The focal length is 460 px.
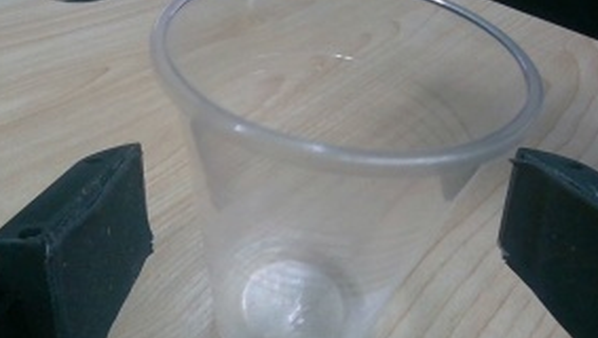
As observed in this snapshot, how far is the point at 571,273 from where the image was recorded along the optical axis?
0.271 feet

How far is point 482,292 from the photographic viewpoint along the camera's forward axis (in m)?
0.161

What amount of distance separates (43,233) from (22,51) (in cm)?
22.2

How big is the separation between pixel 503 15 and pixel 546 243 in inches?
12.48

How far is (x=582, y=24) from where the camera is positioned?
3.166 ft

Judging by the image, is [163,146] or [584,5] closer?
[163,146]

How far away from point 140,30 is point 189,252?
169 millimetres

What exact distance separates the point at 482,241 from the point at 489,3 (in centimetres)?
26.8

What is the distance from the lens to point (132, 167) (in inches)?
3.51

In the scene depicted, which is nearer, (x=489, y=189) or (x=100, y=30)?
(x=489, y=189)

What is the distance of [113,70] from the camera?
0.235 m

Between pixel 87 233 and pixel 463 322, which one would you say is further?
pixel 463 322

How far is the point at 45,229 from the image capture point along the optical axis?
63mm

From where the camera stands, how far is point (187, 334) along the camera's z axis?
0.136 metres

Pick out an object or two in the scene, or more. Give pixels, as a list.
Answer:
- single clear plastic cup (343, 212)

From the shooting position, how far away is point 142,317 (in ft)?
0.452

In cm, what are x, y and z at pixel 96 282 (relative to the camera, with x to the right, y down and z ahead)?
(-3.4, 1.9, 7.5)

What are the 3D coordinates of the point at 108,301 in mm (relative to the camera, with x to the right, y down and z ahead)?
(-34, 23, 80)
